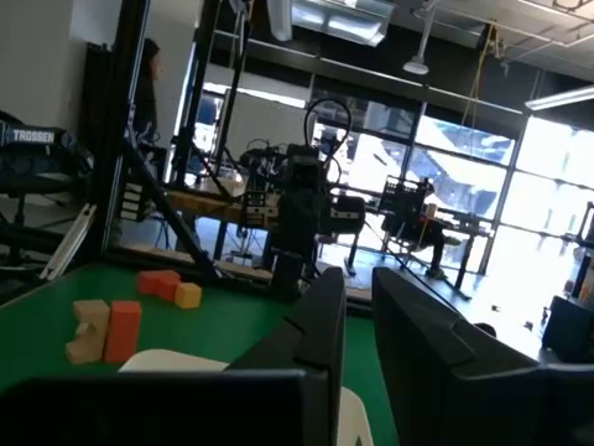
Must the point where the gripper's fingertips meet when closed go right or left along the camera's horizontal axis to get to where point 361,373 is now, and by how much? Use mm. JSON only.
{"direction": "right", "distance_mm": 71}

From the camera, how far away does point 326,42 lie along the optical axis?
428.2 centimetres

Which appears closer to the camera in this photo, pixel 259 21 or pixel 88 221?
pixel 88 221

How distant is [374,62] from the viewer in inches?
168.98

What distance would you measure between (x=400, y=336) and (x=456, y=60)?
191.75 inches

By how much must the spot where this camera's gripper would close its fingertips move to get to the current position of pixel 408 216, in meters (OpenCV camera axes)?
(1.028, -0.082, 3.576)

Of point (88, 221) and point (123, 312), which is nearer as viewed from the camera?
point (123, 312)

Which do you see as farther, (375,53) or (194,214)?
(375,53)

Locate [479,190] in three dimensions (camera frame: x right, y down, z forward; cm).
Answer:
(207.5, -37.2, 441.5)

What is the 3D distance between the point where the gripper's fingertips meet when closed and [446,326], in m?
0.039

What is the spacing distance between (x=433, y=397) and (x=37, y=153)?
2.812 ft

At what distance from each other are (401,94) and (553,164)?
190.7 cm

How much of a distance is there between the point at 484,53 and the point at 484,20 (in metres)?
0.443

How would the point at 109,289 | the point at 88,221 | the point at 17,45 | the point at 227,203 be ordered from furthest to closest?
the point at 17,45 > the point at 227,203 > the point at 88,221 > the point at 109,289

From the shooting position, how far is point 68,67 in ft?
11.015

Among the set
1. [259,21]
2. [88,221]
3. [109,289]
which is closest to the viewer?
[109,289]

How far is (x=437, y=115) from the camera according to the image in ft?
14.243

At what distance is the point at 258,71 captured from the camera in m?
4.345

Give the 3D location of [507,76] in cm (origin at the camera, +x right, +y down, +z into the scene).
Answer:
(234.8, -163.1, 427.2)

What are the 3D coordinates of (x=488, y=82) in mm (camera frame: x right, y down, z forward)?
(2124, -1559, 4287)

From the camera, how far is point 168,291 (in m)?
0.651

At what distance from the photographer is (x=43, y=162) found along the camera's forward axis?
767mm

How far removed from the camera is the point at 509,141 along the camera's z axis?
4340 millimetres

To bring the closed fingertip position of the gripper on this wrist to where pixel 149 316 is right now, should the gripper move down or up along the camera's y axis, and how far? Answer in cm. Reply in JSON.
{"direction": "down", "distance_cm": 11.4}

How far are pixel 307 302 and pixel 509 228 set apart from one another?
4.893 metres

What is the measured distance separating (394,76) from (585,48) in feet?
6.171

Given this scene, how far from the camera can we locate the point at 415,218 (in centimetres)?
368.2
